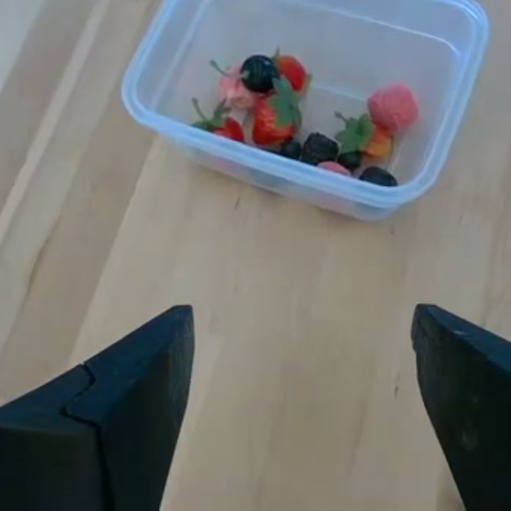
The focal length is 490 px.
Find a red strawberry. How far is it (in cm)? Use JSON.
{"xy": [278, 110], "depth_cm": 31.8}
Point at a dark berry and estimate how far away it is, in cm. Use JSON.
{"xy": [259, 69], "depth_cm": 31.4}
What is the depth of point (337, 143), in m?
0.322
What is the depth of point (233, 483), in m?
0.282
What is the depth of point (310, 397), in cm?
28.8
